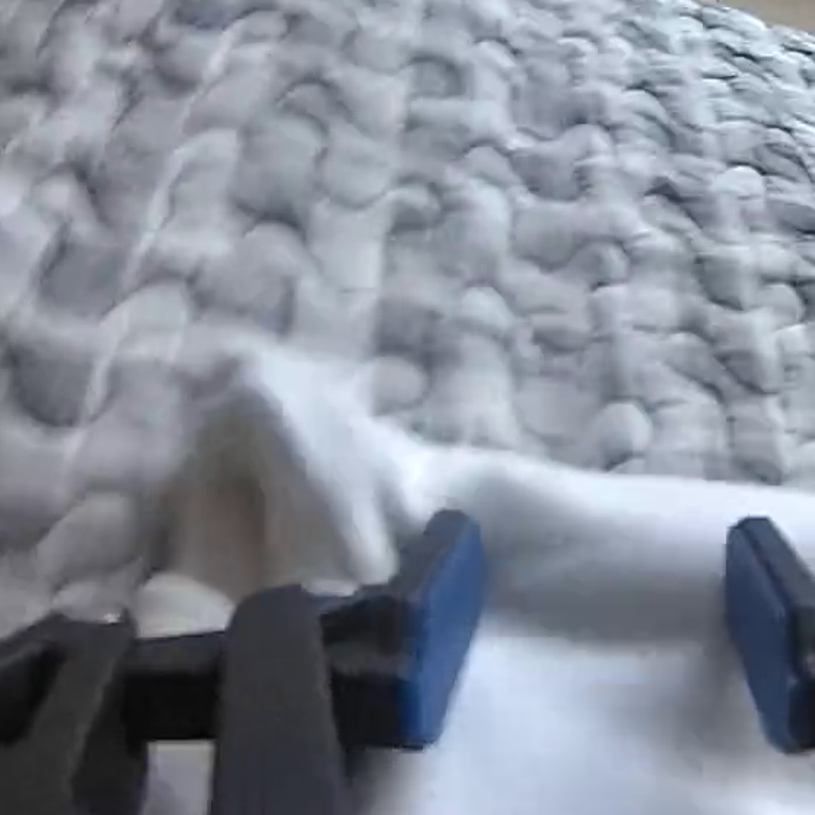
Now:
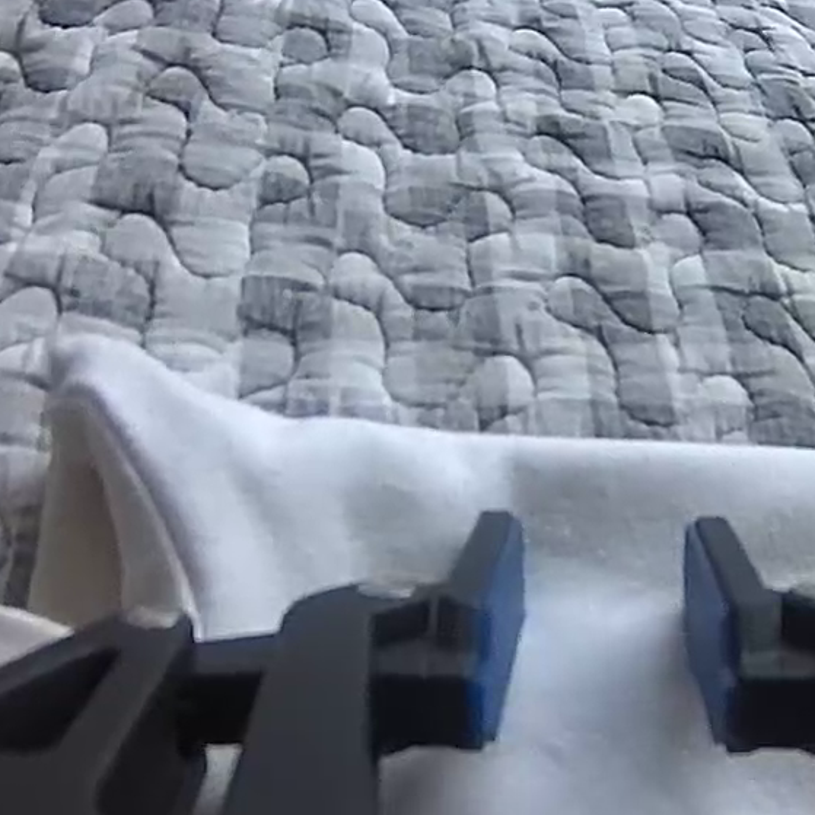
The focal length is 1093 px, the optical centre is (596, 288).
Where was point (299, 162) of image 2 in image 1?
[430, 192]
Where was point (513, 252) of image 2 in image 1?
[633, 304]
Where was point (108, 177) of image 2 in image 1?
[245, 181]
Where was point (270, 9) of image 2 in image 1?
[399, 40]
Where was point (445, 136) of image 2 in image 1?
[566, 184]
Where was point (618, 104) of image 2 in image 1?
[725, 172]
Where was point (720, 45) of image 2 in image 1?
out of view
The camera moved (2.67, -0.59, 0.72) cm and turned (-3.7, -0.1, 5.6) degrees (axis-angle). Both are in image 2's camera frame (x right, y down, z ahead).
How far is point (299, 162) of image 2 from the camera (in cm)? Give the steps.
In image 1: (430, 192)
Lens distortion: too large to triangulate
Depth by eye ~ 24.1 cm
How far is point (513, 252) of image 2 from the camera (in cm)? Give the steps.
In image 1: (633, 304)
Lens distortion: small
With the camera's turn undone = (633, 304) rotated by (3.7, 0.1, -5.6) degrees = (633, 230)
Parallax in x = 633 - 513 = 120 px
Pixels from centre = 633 - 596 = 37 px
Depth = (focal length * move right - pixels from centre * move ahead) / parallax = (1093 * 2.67 - 37 * 0.72) / 120 = (2918.31 - 26.64) / 120 = 2891.67 / 120 = 24.1 cm
